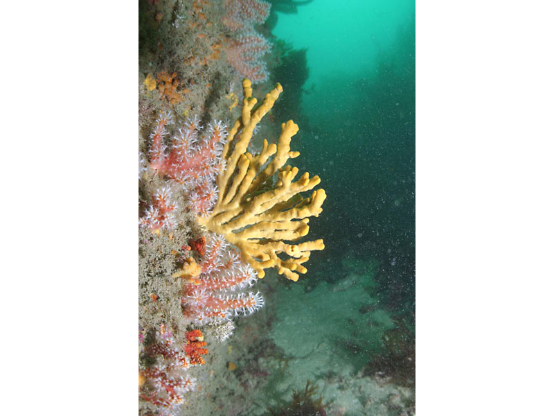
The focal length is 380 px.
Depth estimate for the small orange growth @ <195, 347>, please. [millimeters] 497 millimeters
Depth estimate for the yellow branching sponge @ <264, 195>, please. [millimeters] 465 millimeters
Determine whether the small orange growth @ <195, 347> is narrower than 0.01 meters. no
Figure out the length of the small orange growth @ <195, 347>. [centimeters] 4.4 centimeters
